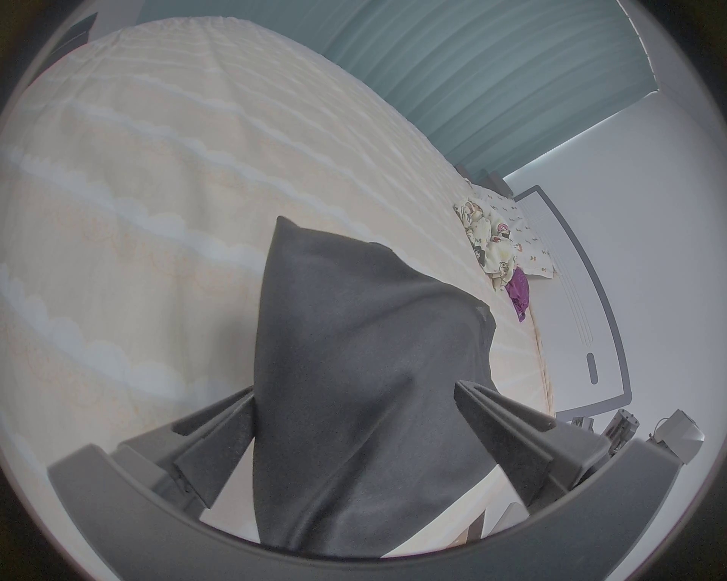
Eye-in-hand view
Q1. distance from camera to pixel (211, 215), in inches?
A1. approximately 3.9in

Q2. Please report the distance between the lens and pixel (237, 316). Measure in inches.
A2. approximately 3.6in

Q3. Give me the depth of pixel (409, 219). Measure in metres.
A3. approximately 0.272m

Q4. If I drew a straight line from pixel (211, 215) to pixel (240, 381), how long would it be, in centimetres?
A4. approximately 9.9cm

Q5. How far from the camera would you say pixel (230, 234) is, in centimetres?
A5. approximately 10.4cm

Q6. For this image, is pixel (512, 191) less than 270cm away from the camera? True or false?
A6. true

